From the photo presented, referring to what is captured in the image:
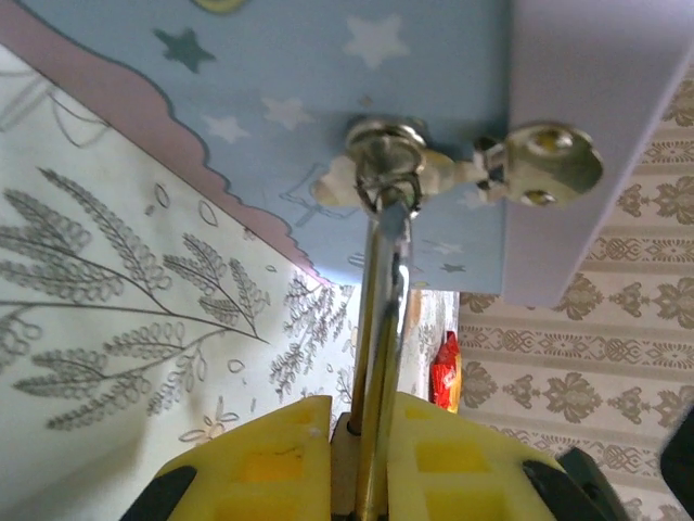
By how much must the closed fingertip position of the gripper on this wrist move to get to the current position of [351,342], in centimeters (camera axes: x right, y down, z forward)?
(-0.1, 0.0, 8.5)

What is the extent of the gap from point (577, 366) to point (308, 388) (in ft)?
1.852

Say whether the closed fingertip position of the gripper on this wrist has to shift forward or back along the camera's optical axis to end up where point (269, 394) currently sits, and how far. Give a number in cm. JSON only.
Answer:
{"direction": "forward", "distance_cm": 2.3}

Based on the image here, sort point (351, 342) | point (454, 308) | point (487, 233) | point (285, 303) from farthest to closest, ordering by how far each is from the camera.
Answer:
point (454, 308) → point (351, 342) → point (285, 303) → point (487, 233)

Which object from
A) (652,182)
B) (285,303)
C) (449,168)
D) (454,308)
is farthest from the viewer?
(652,182)

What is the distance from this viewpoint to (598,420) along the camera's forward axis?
56.7 centimetres

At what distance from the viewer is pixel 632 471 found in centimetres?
54.6

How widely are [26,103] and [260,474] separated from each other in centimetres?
6.2

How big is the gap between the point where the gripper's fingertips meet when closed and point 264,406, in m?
0.033

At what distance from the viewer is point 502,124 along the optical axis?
2.09 inches

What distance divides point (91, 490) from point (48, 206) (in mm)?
44

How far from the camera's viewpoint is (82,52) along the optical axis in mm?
53

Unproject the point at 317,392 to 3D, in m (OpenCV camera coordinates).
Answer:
(-0.012, 0.046, 0.147)

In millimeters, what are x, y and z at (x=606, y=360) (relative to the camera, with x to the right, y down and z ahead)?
(352, 137, 575)

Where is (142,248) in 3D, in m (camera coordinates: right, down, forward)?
(-0.036, -0.002, 0.074)

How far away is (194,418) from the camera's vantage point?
88 mm

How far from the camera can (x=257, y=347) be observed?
0.110 meters

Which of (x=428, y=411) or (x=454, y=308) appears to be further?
(x=454, y=308)

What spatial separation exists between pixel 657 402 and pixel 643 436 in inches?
1.93

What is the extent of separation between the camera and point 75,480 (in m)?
0.063

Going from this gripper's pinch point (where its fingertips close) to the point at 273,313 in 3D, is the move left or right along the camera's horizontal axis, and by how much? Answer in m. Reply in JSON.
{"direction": "left", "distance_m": 0.023}

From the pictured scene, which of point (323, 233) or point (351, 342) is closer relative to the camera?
point (323, 233)

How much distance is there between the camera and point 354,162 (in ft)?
0.207

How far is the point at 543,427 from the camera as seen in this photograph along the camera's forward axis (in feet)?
1.926

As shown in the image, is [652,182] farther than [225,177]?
Yes

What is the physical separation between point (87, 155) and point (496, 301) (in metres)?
0.632
